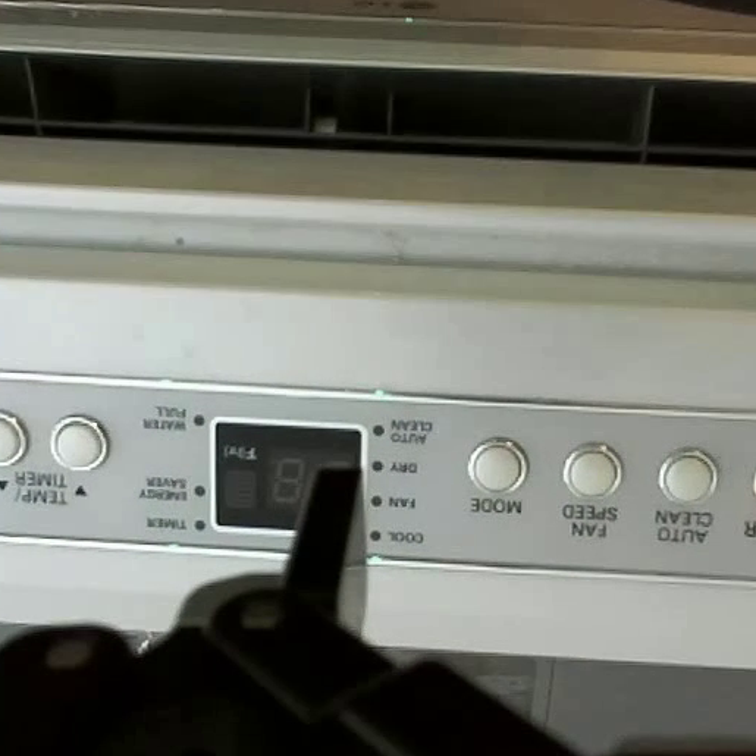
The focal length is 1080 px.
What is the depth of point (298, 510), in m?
0.296
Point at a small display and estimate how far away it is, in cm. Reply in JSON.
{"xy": [270, 455], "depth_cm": 29.3}
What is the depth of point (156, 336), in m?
0.287
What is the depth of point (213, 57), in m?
0.327
